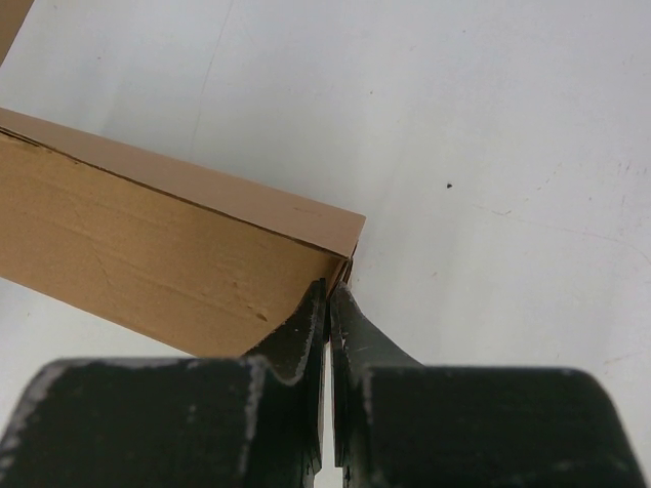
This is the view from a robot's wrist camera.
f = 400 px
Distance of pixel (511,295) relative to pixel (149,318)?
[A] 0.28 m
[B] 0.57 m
[A]
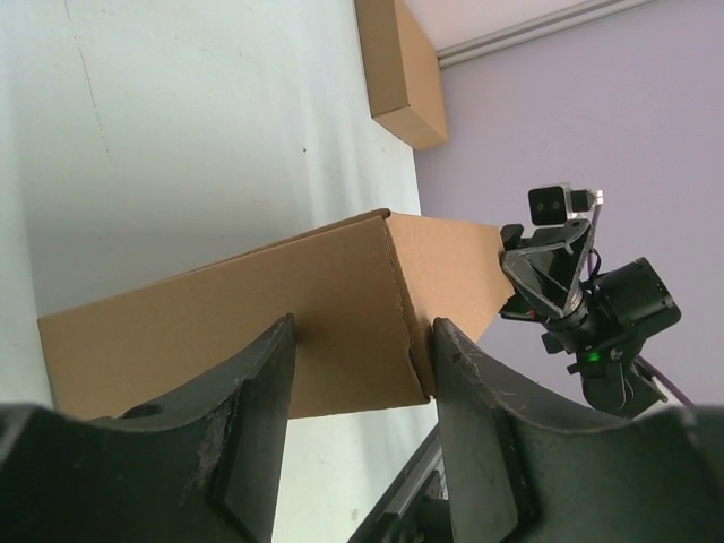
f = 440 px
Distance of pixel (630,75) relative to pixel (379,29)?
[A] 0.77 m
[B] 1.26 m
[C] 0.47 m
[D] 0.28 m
[C]
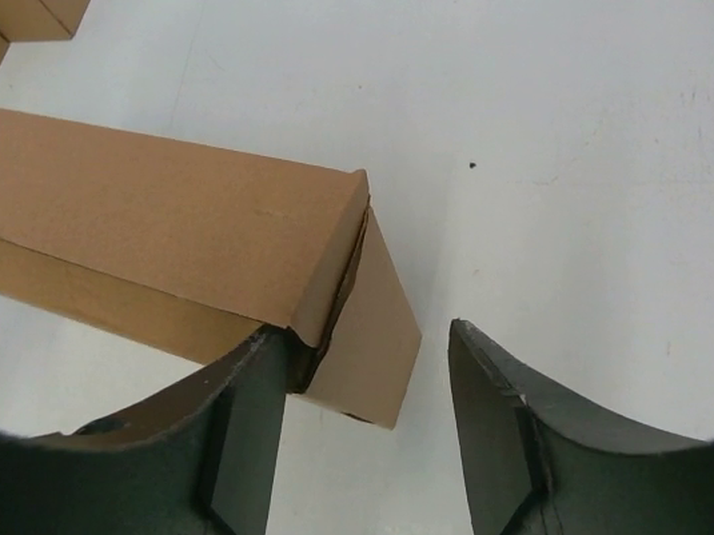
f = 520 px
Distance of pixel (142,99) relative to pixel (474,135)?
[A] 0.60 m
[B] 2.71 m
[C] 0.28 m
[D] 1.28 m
[C]
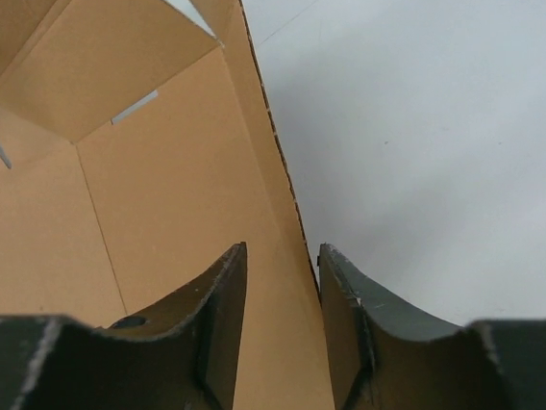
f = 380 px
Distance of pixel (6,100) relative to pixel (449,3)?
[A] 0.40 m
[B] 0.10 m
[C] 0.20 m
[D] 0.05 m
[A]
